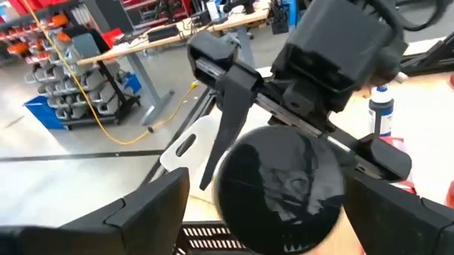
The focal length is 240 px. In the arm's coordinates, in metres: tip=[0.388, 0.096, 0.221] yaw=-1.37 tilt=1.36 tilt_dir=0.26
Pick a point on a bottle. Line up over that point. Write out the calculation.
Bottle: pixel (381, 102)
Spot straight below the gripper: below the picture
Gap right in the picture: about 0.168 m
Gap up in the picture: about 0.254 m
Picture right, in the arm's axes = (cos(yaw), sin(yaw)) = (cos(-1.37), sin(-1.37)) = (0.199, -0.980)
Picture up, in the arm's axes = (-sin(yaw), cos(yaw)) = (0.980, 0.199)
Move = gap right * picture right + gap up * picture up = 0.168 * (0.199, -0.980) + 0.254 * (0.980, 0.199) = (0.282, -0.114) m
New position = tip + move = (0.388, 0.096) + (0.282, -0.114) = (0.670, -0.018) m
Distance to move = sqrt(0.282^2 + (-0.114)^2) = 0.304 m
Lined up already (within 0.02 m)? 0.304 >= 0.02, so no
